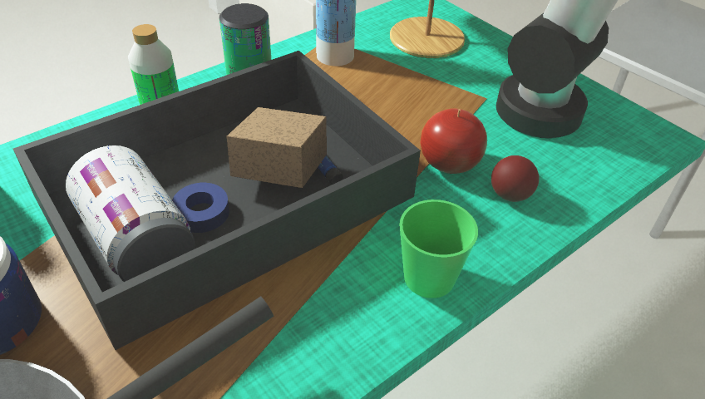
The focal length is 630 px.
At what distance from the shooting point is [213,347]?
546 millimetres

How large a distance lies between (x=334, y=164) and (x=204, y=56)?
1.705 m

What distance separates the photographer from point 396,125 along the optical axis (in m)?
0.879

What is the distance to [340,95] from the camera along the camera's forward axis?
2.642 feet

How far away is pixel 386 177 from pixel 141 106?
313 millimetres

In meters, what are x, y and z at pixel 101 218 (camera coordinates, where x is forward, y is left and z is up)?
(0.627, 0.252, -0.019)

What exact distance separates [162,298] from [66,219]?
0.204 metres

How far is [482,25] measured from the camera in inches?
42.91

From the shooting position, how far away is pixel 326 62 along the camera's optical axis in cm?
98.1

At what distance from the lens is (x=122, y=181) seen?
2.123 feet

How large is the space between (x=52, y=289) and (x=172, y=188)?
0.595ft

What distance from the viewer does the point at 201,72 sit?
95.9cm

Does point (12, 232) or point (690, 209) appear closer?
point (12, 232)

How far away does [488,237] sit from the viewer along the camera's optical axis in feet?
2.405

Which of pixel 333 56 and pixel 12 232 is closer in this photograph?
pixel 12 232

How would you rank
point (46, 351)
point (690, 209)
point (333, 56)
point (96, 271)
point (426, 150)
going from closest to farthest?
point (46, 351) → point (96, 271) → point (426, 150) → point (333, 56) → point (690, 209)

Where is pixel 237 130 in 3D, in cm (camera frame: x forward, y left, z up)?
(73.1, 13.4, 8.0)

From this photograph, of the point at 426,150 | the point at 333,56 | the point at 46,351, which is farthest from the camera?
the point at 333,56

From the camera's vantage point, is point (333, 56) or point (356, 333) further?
point (333, 56)

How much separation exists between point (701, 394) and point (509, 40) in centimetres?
95.4

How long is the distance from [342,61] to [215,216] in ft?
1.252

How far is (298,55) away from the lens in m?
0.861

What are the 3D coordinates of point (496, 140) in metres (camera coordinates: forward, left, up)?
(0.863, -0.199, 0.082)
